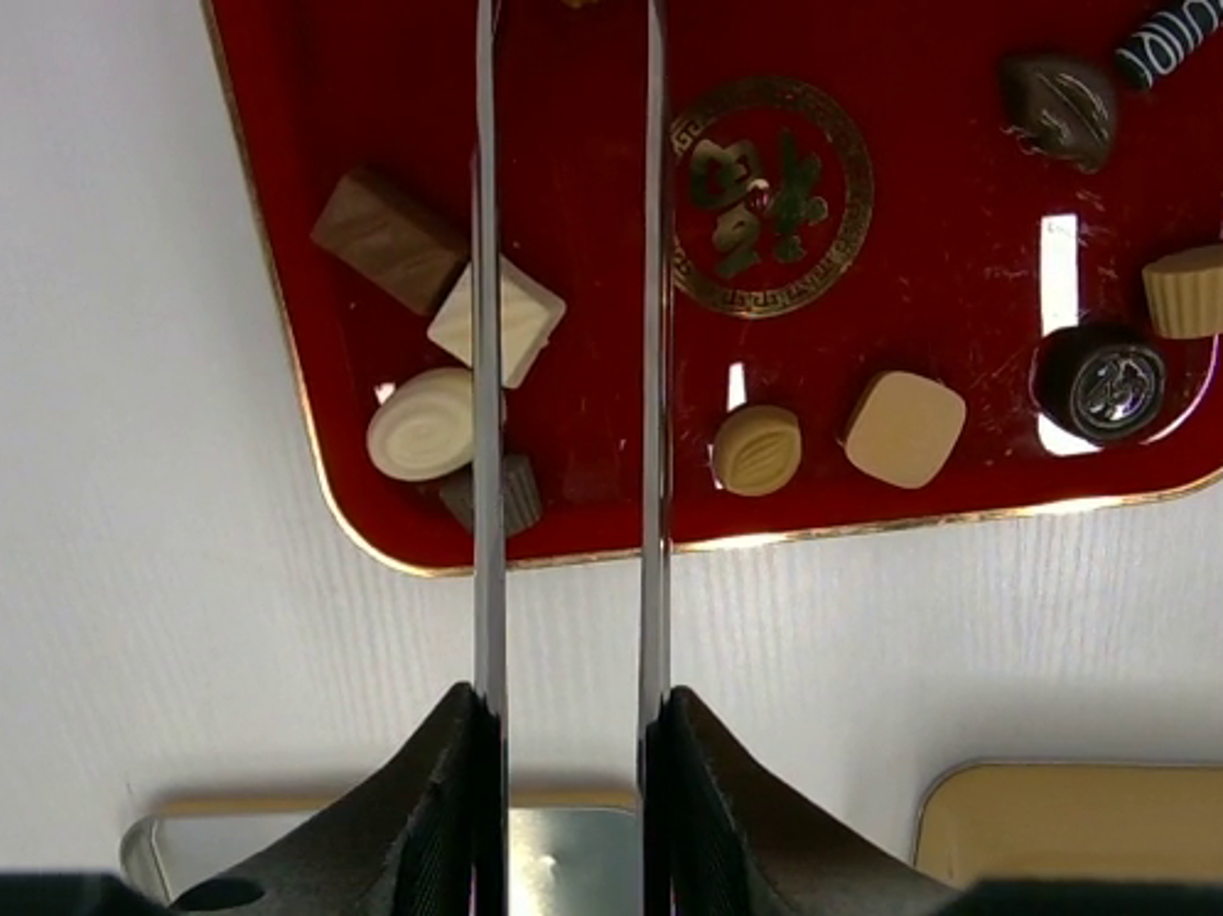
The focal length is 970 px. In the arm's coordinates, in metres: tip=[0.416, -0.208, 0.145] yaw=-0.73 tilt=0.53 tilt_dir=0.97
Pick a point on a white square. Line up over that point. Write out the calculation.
White square: at (529, 310)
Going straight down, the gripper lands at: (609, 505)
Error right in the image ≈ -0.021 m
Error up in the image ≈ 0.051 m
Image right, in the arm's axes = (cos(yaw), sin(yaw)) = (cos(-0.73), sin(-0.73)) = (0.745, -0.667)
Image up, in the arm's axes = (-sin(yaw), cos(yaw)) = (0.667, 0.745)
Move = error right * image right + error up * image up = -0.021 * (0.745, -0.667) + 0.051 * (0.667, 0.745) = (0.018, 0.052) m
Goal = tip + move = (0.416, -0.208) + (0.018, 0.052) = (0.434, -0.156) m
Length of the move = sqrt(0.018^2 + 0.052^2) = 0.055 m
Lined up before the move (within 0.02 m)? 0.055 >= 0.02, so no
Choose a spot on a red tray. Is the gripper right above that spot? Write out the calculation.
Red tray: at (354, 82)
Going straight down, the gripper lands at: (609, 505)
Error right in the image ≈ -0.063 m
Error up in the image ≈ 0.103 m
Image right, in the arm's axes = (cos(yaw), sin(yaw)) = (cos(-0.73), sin(-0.73)) = (0.745, -0.667)
Image up, in the arm's axes = (-sin(yaw), cos(yaw)) = (0.667, 0.745)
Move = error right * image right + error up * image up = -0.063 * (0.745, -0.667) + 0.103 * (0.667, 0.745) = (0.022, 0.119) m
Goal = tip + move = (0.416, -0.208) + (0.022, 0.119) = (0.438, -0.089) m
Length of the move = sqrt(0.022^2 + 0.119^2) = 0.121 m
Lined up (within 0.02 m)? 0.121 >= 0.02, so no
